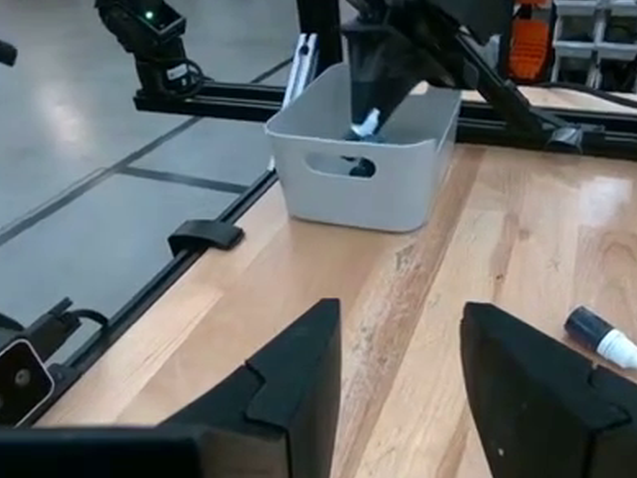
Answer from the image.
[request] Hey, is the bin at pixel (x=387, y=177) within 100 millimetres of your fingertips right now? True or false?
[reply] False.
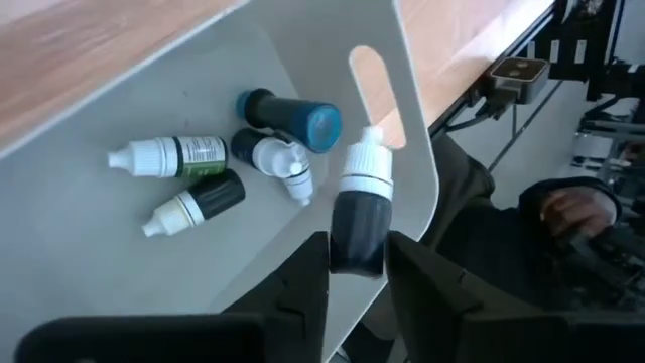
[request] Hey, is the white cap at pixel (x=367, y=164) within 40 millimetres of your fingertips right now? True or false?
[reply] True.
